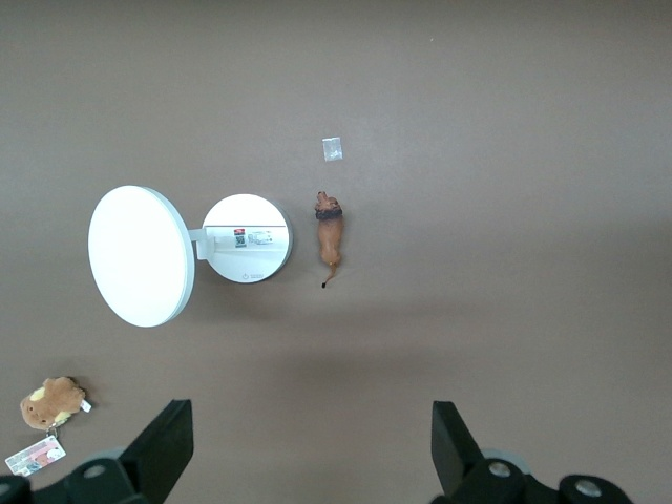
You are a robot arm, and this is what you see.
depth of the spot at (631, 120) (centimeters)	53.3
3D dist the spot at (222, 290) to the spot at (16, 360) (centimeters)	33.2
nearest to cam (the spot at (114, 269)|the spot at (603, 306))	spot at (114, 269)
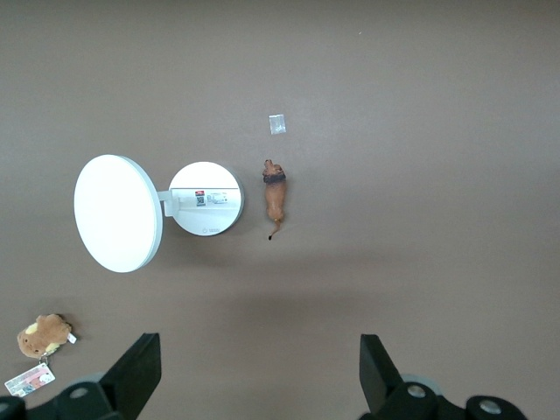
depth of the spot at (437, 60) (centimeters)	53.3
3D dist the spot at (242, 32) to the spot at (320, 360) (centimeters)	56.1
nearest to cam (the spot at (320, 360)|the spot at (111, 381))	spot at (111, 381)
